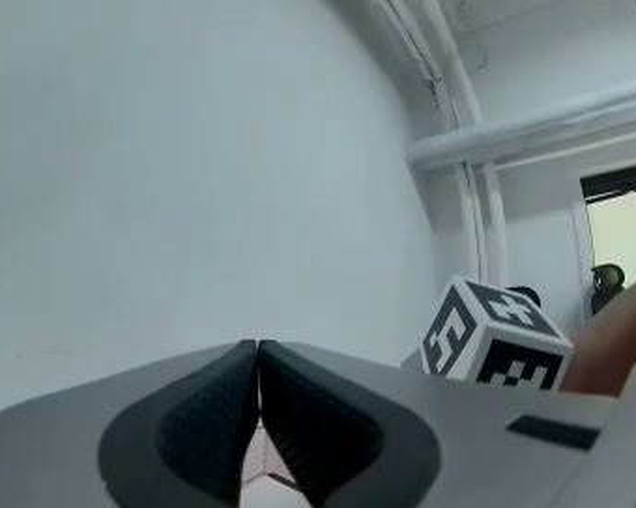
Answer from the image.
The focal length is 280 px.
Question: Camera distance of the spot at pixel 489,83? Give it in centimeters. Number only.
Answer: 175.9

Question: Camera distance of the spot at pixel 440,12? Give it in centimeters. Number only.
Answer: 131.9

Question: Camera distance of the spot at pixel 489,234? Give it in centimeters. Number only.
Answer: 176.4

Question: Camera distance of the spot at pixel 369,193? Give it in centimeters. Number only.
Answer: 122.5

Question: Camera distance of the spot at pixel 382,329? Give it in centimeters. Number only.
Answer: 122.3

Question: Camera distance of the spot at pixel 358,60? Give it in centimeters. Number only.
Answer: 137.9

